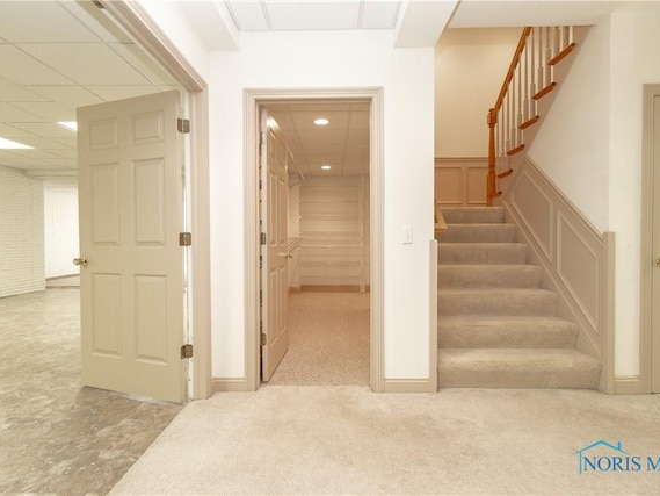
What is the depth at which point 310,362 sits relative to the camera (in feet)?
10.6

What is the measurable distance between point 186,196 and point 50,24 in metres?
1.43

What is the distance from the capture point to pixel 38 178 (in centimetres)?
726

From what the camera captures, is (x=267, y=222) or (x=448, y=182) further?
(x=448, y=182)

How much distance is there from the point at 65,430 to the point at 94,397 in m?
0.44

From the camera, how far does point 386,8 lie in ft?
7.60

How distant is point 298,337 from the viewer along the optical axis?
4.09m

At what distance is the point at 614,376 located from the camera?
2.52 m

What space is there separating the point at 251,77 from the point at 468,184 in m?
3.94

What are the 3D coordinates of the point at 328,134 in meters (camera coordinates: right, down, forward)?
(-0.01, -1.59, 4.93)

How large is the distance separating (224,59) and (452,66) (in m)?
4.36

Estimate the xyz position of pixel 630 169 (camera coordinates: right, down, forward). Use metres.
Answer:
(2.15, -0.57, 2.52)

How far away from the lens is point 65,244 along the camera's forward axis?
991 cm

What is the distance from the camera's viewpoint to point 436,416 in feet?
7.35

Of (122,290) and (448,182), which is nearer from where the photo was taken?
(122,290)

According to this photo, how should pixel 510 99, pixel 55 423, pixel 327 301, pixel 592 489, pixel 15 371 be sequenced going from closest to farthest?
1. pixel 592 489
2. pixel 55 423
3. pixel 15 371
4. pixel 510 99
5. pixel 327 301

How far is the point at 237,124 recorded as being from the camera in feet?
8.52

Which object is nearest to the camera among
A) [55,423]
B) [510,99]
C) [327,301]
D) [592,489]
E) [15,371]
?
[592,489]

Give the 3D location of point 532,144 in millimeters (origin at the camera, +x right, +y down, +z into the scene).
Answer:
(2099, -1067, 3636)

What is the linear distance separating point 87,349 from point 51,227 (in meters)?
8.90

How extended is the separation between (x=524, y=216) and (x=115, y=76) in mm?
4246

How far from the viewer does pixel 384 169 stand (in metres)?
2.57

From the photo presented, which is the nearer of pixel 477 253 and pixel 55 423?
pixel 55 423
